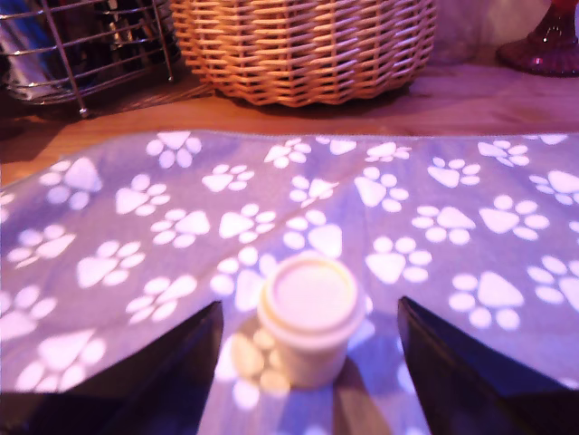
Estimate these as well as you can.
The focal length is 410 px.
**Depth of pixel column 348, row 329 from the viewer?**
Approx. 12.8 centimeters.

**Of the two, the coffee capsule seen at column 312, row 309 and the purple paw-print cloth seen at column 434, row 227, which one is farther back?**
The purple paw-print cloth.

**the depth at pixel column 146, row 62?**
Approx. 38.3 centimeters.

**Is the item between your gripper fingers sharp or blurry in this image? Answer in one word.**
Blurry

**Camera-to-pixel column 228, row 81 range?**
Approx. 33.1 centimeters.

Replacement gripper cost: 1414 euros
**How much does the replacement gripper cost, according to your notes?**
The replacement gripper costs 1414 euros.

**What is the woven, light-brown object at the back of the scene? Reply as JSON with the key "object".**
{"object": "wicker basket"}

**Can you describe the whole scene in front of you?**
A small pale cup-shaped item with a rimmed top sits on a greyish-purple cloth covered in white paw prints, between the two dark fingers of my gripper. Behind the cloth there is a wooden surface with a woven wicker basket, a metal wire basket on the left and part of a dark reddish object on the right.

